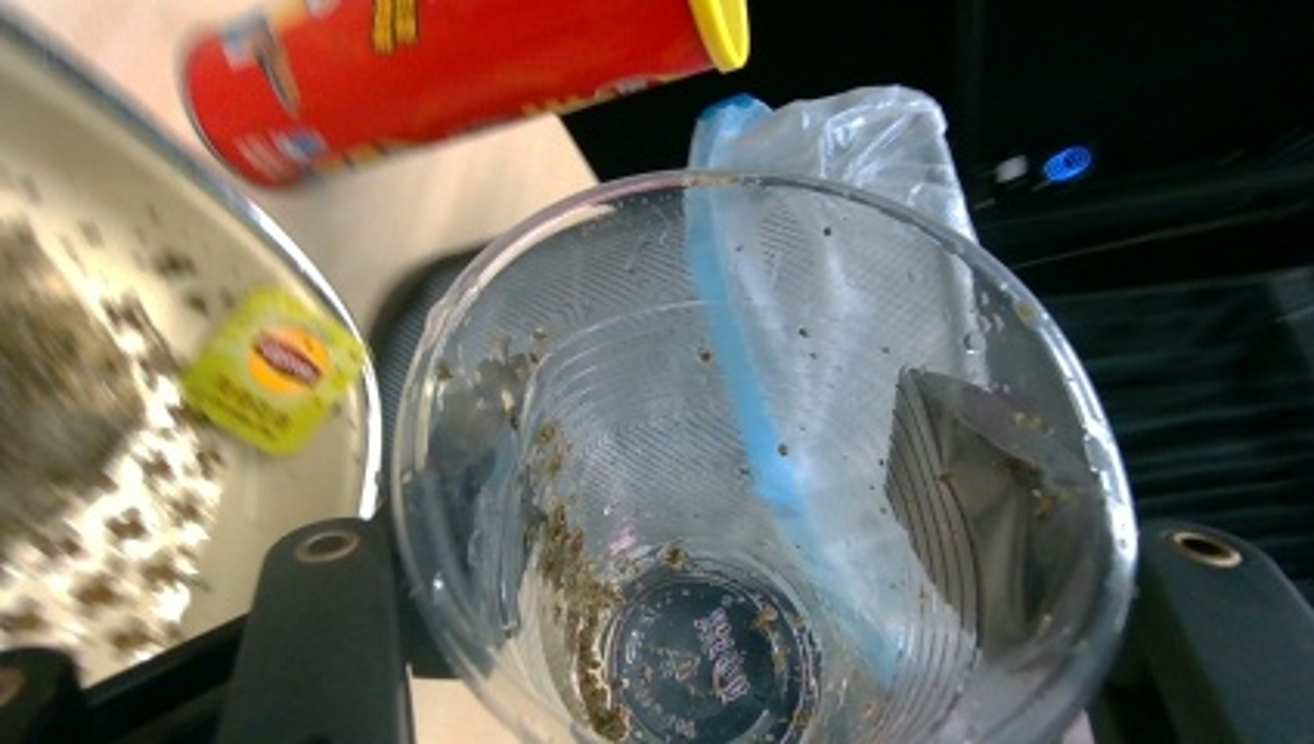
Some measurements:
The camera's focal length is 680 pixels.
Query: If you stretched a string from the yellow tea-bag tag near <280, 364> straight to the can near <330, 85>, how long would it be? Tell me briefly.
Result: Close to 146 mm.
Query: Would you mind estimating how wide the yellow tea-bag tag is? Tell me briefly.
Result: Somewhere near 28 mm.
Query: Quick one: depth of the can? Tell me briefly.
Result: Depth: 246 mm.
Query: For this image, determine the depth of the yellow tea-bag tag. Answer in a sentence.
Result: Its depth is about 150 mm.
